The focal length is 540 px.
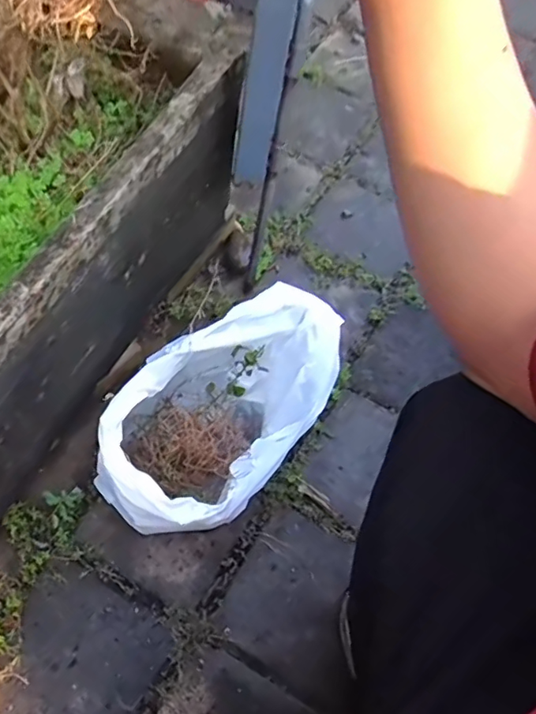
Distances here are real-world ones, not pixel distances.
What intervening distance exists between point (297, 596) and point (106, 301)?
1.437ft

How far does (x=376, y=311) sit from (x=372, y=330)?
3.7cm

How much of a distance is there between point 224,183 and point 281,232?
0.697 feet

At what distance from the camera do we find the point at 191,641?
0.602 metres

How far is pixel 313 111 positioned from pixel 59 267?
2.980ft

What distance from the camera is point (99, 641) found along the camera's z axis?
58.2 centimetres

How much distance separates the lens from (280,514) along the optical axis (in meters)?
0.713

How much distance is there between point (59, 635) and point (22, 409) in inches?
11.15

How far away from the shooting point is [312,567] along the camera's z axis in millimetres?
677

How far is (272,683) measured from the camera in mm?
598

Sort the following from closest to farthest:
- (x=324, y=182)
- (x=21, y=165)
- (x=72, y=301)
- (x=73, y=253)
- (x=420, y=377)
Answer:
(x=73, y=253)
(x=72, y=301)
(x=21, y=165)
(x=420, y=377)
(x=324, y=182)

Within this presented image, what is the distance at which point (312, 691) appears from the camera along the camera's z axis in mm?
603

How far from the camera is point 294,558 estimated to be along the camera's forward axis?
0.682 metres

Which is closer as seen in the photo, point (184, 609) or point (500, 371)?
point (500, 371)

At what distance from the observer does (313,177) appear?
1127 mm

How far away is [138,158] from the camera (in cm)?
56.3

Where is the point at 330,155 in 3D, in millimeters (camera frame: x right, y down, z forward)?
(110, -381, 1153)

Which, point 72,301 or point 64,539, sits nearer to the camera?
point 72,301

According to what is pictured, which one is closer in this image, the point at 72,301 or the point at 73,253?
the point at 73,253

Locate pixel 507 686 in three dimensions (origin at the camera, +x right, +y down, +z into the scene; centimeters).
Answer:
(15.9, 22.2, 35.7)

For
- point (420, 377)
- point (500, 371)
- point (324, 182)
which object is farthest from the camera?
point (324, 182)

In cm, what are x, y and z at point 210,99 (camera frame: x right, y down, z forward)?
(-7.0, -27.8, 64.2)

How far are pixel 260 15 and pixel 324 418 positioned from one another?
485mm
